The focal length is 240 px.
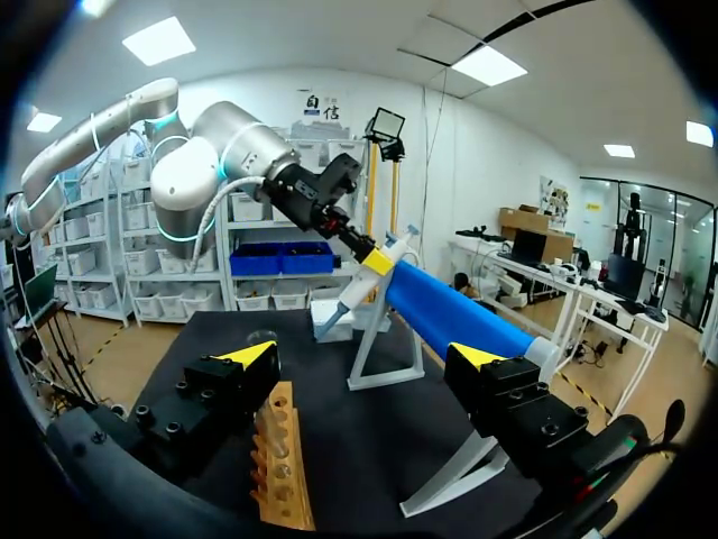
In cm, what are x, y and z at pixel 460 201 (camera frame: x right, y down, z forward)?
(121.2, -76.7, 273.4)

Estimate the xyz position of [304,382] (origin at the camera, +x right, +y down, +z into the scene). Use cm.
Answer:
(-12.4, 24.9, 43.8)

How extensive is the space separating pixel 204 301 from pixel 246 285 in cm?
48.3

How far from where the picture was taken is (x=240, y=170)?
26.4 centimetres

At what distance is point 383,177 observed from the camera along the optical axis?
236.7cm

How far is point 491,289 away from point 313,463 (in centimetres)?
281.1

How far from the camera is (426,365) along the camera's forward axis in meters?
0.50

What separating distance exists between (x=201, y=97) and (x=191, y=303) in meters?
2.14

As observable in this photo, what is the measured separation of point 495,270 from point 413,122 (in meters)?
2.09

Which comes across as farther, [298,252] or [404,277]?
[298,252]

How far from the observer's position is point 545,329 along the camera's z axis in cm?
158.4

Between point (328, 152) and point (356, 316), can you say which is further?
point (328, 152)

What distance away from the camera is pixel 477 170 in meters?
2.69

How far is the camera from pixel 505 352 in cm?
15.4

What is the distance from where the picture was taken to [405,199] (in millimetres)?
2517

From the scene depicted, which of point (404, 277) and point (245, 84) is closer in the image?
point (404, 277)

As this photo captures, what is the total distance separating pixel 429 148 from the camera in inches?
96.25

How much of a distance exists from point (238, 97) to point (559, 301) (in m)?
4.82

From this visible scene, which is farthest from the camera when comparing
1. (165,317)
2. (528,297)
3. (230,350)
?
(528,297)

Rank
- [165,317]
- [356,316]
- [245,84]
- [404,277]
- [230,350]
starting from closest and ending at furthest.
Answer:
[404,277] → [230,350] → [356,316] → [165,317] → [245,84]

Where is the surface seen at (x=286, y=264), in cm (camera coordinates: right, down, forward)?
(-59.9, 1.3, 177.0)

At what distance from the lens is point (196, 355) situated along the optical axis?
456mm

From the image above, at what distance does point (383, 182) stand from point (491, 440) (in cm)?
245.8
